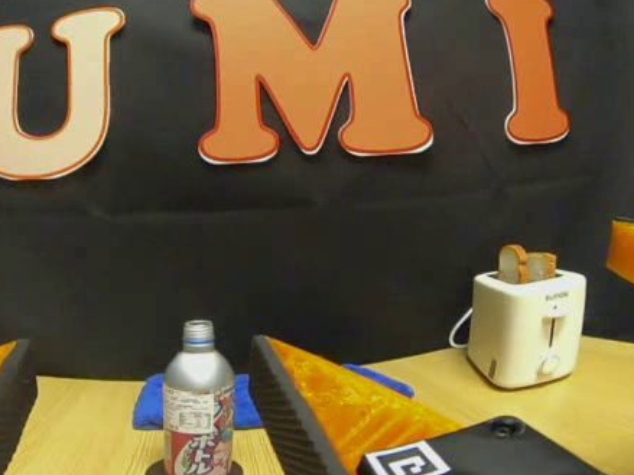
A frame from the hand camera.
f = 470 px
So how far away from us is the spot at (35, 111) in this picture?
1) 56.7 cm 2) 81.4 cm 3) 116.9 cm
1
Can you tell how far the spot at (425, 419) is from the camera?
1) 7.9 cm 2) 11.2 cm 3) 15.8 cm
2
How long would a straight line from the spot at (22, 246) to the spot at (35, 256) be?
1) 4.1 cm 2) 2.6 cm
2
Depth reading at the spot at (267, 25)?
1) 114.1 cm 2) 385.8 cm 3) 209.8 cm 4) 62.0 cm
4
